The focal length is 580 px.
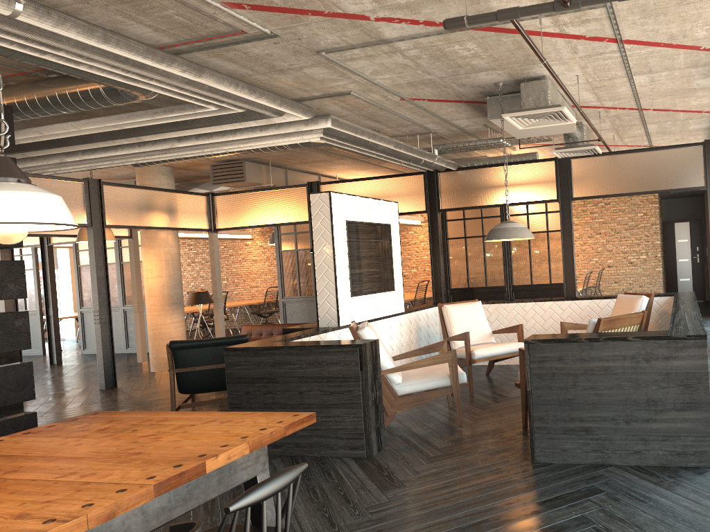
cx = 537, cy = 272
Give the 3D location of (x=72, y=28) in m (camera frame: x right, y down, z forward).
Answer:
(-2.47, -1.29, 3.05)

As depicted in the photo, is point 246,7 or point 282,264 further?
point 282,264

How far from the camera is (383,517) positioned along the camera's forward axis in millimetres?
3146

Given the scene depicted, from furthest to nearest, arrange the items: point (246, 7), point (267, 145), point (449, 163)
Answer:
point (449, 163) > point (267, 145) > point (246, 7)

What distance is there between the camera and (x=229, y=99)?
4.38 meters

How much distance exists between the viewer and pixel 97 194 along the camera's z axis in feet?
24.9

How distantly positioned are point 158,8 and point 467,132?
431cm

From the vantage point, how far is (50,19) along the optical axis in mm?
2951

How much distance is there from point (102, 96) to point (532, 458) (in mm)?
4207

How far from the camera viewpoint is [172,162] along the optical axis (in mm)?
6810

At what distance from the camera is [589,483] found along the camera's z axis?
3.42m

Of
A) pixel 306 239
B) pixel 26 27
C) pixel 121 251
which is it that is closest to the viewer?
pixel 26 27

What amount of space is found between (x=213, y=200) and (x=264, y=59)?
563 cm

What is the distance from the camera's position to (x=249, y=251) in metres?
14.9

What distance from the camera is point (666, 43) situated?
4865mm

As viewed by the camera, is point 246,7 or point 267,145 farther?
point 267,145

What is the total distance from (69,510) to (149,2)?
11.0ft

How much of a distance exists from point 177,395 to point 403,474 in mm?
4538

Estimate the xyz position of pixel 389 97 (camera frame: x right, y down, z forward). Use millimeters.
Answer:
(-1530, -1791, 5915)

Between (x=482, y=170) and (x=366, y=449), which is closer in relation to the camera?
(x=366, y=449)

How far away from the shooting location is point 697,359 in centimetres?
355

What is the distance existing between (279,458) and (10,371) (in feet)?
6.81

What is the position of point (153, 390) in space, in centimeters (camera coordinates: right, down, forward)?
(-481, 149, 723)
